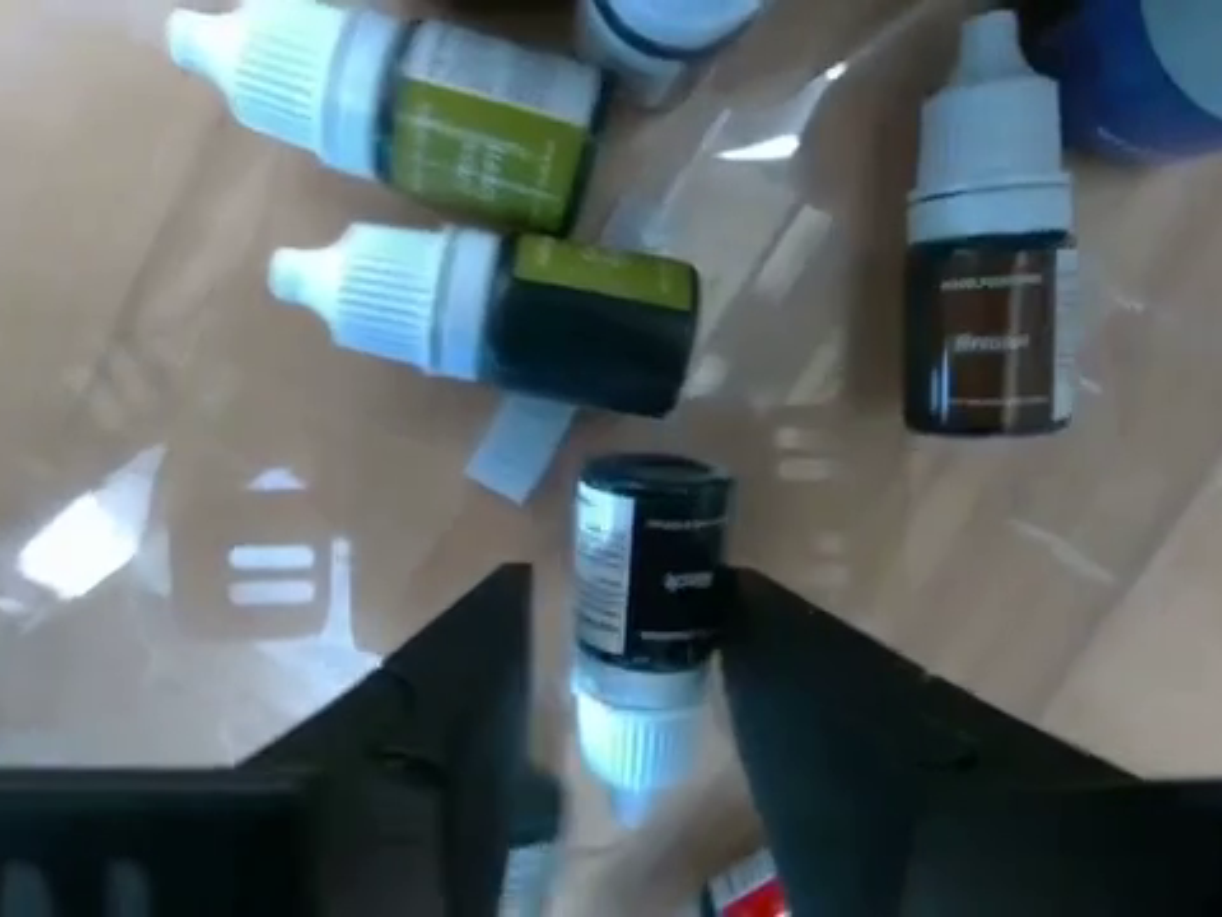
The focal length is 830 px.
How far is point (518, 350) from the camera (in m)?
0.100
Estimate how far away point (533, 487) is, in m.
0.124
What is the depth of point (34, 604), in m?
0.123
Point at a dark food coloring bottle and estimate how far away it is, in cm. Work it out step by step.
Location: (647, 566)
Opposite edges: (574, 639), (717, 641)
Apparent span = sqrt((717 - 574)^2 + (641 - 639)^2) = 143 px
Physical span: about 1.7 cm
Distance from the camera = focal length * physical span / apparent span = 830 * 1.7 / 143 = 9.9 cm
